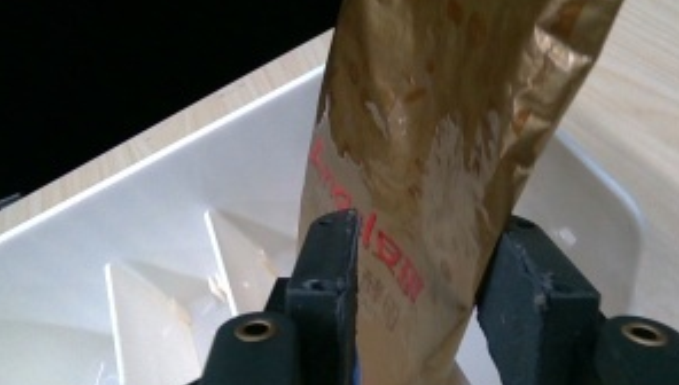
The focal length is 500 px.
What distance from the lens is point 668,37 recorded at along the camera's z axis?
0.899 ft

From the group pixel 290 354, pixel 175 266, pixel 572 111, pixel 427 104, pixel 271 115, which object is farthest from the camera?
pixel 572 111

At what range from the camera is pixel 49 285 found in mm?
217

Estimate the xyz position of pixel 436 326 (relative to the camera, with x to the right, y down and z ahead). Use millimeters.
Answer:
(20, 27, 99)

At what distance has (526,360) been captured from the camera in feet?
0.247

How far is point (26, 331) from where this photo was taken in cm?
22.3

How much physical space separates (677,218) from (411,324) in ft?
0.546

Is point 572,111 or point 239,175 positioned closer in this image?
point 239,175

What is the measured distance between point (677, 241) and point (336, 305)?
19.6 centimetres

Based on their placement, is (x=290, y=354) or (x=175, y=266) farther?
(x=175, y=266)

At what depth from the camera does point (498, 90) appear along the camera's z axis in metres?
0.075

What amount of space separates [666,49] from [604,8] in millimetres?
259

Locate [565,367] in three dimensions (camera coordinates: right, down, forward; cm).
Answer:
(3.4, 2.7, 7.2)

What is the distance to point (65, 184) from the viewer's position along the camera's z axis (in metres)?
0.371

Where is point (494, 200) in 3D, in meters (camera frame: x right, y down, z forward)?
(0.025, 0.001, 0.079)

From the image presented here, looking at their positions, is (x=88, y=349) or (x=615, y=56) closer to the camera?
(x=88, y=349)

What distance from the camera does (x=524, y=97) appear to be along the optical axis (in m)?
0.072

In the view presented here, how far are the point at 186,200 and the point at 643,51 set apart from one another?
257mm

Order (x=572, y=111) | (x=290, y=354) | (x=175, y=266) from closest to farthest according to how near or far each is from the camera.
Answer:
(x=290, y=354) → (x=175, y=266) → (x=572, y=111)

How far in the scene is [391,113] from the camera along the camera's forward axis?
0.105 metres

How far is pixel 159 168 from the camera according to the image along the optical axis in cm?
20.0

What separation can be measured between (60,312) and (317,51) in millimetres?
235

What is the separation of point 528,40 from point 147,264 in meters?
0.201
